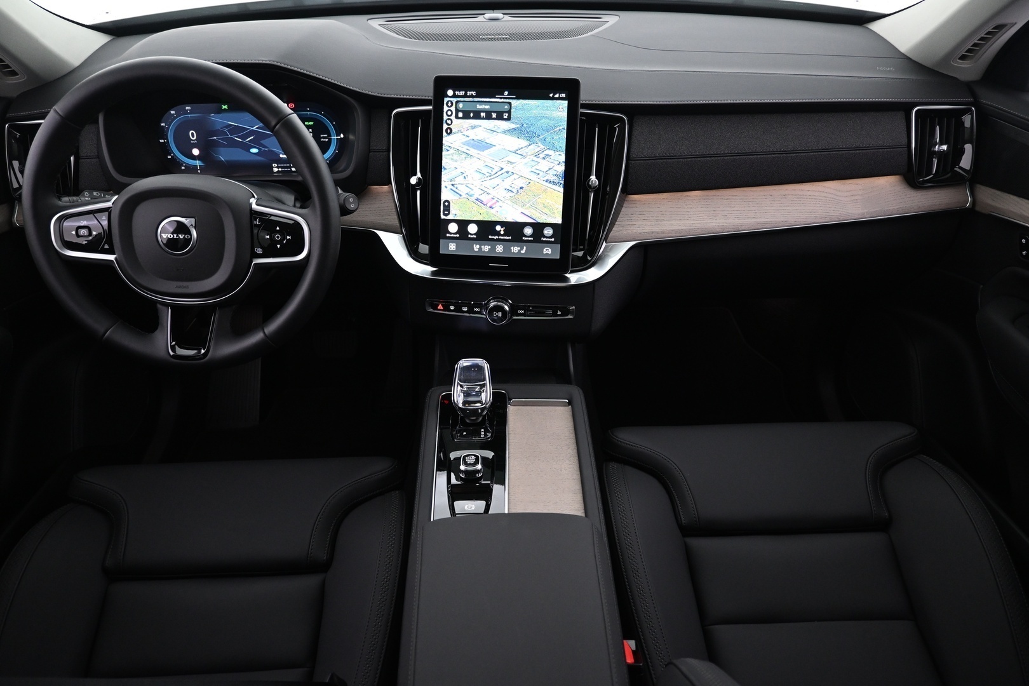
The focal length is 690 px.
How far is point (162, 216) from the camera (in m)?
0.821
